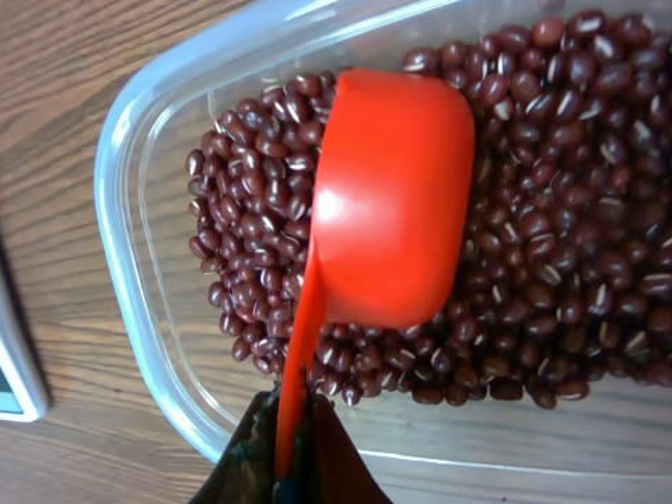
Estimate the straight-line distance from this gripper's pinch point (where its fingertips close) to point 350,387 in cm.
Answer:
3.8

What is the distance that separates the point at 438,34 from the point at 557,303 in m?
0.08

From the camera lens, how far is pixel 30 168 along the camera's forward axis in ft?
0.77

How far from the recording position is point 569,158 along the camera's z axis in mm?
109

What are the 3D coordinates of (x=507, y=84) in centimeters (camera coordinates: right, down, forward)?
(4.0, -3.9, 11.0)

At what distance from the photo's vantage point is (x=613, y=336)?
112 millimetres

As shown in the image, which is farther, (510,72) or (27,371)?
(27,371)

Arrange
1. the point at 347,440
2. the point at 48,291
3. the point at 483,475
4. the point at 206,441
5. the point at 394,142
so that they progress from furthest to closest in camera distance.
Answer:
the point at 48,291, the point at 483,475, the point at 206,441, the point at 394,142, the point at 347,440

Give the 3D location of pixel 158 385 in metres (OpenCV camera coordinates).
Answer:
(-0.051, 0.038, 0.127)

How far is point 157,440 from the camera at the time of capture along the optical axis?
0.25m

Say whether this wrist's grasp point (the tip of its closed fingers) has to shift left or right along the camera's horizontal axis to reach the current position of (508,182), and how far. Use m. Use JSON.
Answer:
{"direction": "right", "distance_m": 0.050}

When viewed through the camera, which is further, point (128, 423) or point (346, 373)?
point (128, 423)

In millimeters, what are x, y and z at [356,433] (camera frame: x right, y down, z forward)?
(8, 78, 196)

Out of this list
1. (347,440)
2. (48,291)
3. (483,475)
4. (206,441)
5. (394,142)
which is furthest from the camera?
(48,291)

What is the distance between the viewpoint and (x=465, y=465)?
180mm

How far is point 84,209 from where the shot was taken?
0.740 feet

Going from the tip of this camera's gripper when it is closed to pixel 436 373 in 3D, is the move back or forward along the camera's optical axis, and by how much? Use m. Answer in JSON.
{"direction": "forward", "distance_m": 0.031}

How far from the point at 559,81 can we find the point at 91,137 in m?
0.20

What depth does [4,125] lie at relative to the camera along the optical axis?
23.5 cm

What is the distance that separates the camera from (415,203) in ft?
0.31

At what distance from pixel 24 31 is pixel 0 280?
0.14 m

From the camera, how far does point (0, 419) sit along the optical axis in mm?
311

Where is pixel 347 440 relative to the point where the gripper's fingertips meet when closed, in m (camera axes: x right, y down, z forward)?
(0.009, -0.005, -0.022)

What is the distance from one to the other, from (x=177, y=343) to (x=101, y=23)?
15.4 cm

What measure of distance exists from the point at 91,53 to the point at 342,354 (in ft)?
0.59

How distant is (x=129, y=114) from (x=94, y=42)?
0.12 metres

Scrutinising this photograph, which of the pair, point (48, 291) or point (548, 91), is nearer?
point (548, 91)
